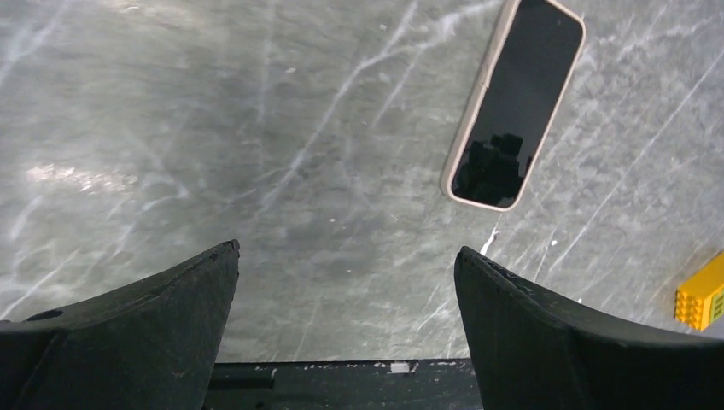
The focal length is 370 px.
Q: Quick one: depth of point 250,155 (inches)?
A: I'd estimate 8.5 inches.
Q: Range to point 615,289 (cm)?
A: 43.4 centimeters, roughly.
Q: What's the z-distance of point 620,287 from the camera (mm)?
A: The camera is 437 millimeters from point 620,287.
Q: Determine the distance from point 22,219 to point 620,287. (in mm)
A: I get 551 millimeters.
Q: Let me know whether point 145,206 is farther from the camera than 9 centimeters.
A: yes
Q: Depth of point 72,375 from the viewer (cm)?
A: It's roughly 6.4 centimeters from the lens.
